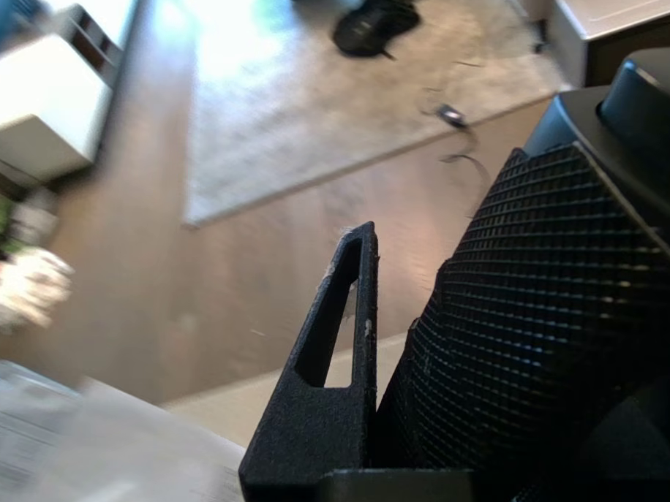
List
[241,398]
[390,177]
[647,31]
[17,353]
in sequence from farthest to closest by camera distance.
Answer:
[17,353] → [390,177] → [647,31] → [241,398]

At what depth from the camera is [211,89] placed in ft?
8.473

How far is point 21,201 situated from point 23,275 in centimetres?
54.4

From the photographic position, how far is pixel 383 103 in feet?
6.740

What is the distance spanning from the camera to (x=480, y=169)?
1665 mm

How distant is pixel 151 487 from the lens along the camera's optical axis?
1.647 feet

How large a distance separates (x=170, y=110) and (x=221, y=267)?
1178 mm

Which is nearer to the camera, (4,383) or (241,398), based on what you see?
(241,398)

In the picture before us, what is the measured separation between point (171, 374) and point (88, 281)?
0.702 meters

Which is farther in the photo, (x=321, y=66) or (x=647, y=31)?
(x=321, y=66)

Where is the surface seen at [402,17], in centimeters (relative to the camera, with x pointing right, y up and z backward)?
(33.5, 113.5, -227.3)

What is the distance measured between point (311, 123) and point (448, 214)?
2.798 feet

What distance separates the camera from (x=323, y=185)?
1.920 meters

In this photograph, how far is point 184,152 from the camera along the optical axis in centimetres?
237.1

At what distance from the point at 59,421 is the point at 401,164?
4.839 feet

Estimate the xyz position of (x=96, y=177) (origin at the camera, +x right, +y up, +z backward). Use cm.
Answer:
(-118.9, 36.8, -251.2)

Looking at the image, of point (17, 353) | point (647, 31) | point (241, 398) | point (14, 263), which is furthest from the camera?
point (14, 263)

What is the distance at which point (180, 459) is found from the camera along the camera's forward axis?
50.6 centimetres

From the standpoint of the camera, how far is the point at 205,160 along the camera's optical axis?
227.7 cm

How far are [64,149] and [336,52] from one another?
4.530 feet

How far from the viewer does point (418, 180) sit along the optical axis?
5.743 ft

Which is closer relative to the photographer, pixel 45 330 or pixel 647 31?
pixel 647 31

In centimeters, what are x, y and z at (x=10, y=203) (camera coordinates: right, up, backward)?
(-156.4, 23.0, -246.5)
